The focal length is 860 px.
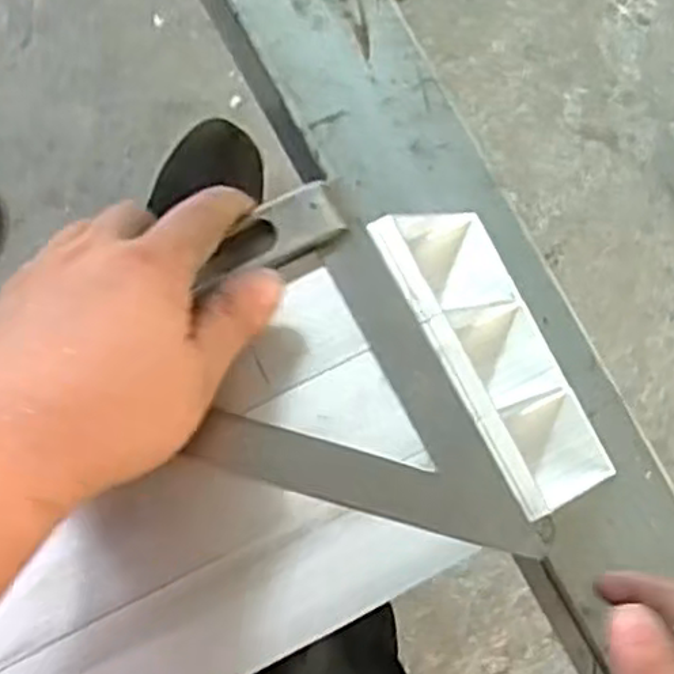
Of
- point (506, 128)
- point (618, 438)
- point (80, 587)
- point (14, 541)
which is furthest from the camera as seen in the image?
point (506, 128)

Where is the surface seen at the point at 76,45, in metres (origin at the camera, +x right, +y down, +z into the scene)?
(-0.252, -0.280, 0.968)

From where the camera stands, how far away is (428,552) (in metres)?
0.360

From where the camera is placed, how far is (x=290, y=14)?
48.4 centimetres

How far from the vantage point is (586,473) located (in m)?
0.415

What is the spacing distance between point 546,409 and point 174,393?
0.193 meters

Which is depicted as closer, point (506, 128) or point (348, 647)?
point (348, 647)

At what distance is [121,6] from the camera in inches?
38.26

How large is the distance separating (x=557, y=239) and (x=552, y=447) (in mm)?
505

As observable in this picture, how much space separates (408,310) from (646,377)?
0.556 m

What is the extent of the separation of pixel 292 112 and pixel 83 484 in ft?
0.783

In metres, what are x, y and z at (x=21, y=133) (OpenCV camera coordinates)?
(-0.303, -0.189, 0.942)

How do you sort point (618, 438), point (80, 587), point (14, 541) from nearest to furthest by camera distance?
point (14, 541) → point (80, 587) → point (618, 438)

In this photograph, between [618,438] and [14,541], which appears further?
[618,438]

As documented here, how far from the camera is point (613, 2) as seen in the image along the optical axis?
95.9 centimetres

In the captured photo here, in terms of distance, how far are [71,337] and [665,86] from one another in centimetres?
79.6

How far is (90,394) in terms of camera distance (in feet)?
1.021

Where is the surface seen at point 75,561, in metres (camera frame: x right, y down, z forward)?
(-0.111, 0.097, 0.374)

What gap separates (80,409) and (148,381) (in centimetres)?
2.6

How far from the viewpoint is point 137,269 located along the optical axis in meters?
0.335

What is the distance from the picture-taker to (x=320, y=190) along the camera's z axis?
393 millimetres

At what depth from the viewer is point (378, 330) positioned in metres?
0.384

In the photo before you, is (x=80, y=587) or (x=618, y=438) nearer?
(x=80, y=587)
